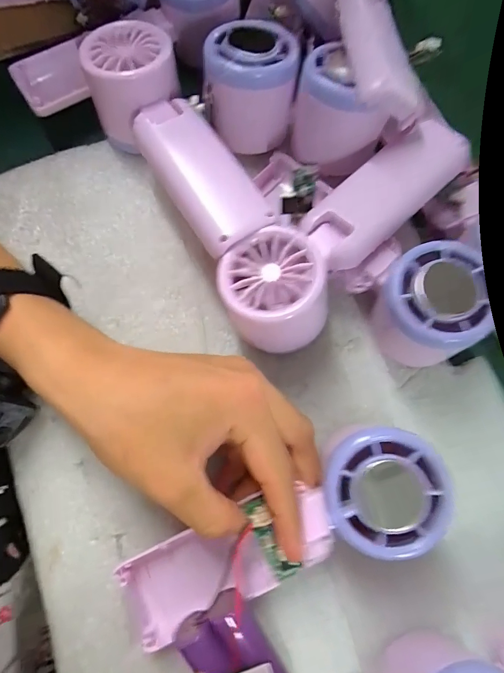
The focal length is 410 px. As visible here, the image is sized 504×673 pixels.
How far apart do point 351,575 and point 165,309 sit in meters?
0.19

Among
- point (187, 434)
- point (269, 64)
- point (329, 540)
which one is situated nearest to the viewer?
point (187, 434)

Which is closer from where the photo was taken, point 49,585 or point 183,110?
point 49,585

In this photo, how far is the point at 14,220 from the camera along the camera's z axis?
276 mm

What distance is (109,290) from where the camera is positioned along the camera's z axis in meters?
0.26

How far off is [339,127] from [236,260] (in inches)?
4.09

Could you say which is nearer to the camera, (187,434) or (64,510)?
(187,434)

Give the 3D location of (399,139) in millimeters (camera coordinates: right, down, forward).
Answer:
(86, -114, 240)

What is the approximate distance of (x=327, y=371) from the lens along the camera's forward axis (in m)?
0.25

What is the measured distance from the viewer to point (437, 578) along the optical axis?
219 mm

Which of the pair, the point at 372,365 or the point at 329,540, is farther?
the point at 372,365

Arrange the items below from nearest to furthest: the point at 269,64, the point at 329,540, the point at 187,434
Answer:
the point at 187,434, the point at 329,540, the point at 269,64

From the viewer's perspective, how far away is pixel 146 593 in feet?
0.70

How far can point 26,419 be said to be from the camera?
22.4cm

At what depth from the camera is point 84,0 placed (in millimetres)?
298

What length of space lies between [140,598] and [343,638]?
109 mm

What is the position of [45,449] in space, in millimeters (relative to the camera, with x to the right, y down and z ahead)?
(-116, 63, 232)

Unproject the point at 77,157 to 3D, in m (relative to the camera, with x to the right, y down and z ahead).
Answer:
(-0.118, -0.121, 0.280)

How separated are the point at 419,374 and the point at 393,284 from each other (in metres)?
0.07

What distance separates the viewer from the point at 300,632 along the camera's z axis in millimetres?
217

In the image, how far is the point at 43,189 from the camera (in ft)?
0.90

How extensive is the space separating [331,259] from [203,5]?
0.19 metres

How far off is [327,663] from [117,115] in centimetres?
33.0
